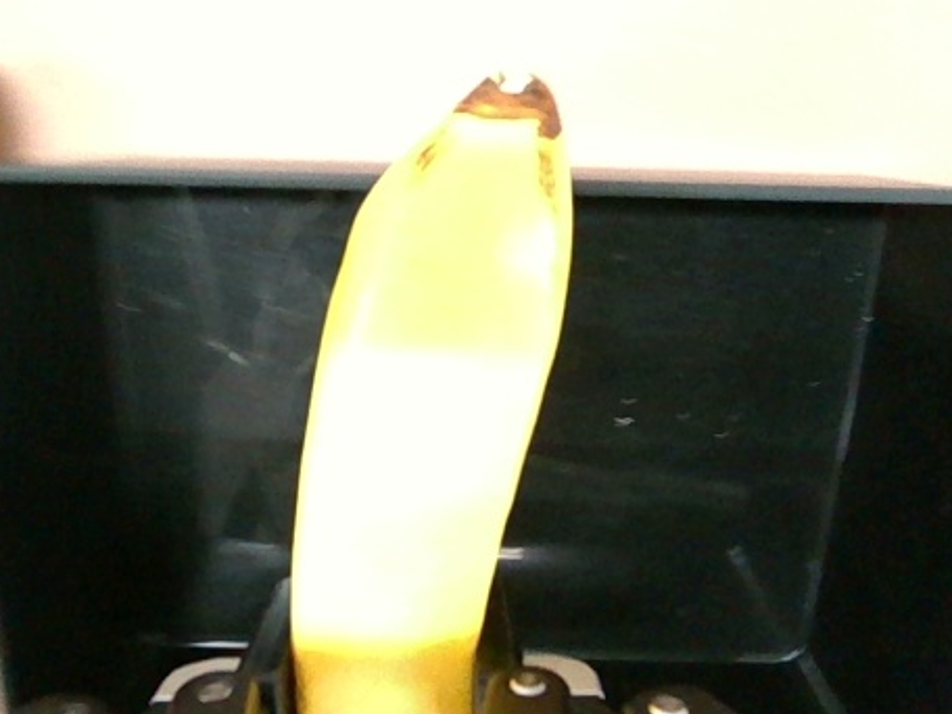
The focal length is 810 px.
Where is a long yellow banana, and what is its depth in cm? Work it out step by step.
Position in the image: (418, 477)
Endpoints: (307, 420), (522, 465)
Size in the image = sqrt((522 - 307)^2 + (465 - 420)^2) = 220 px
Actual size: about 3.3 cm
Depth = focal length * actual size / size in the image = 810 * 3.3 / 220 = 12.2 cm
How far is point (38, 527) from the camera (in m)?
0.27
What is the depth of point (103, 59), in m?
0.29
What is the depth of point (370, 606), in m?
0.13
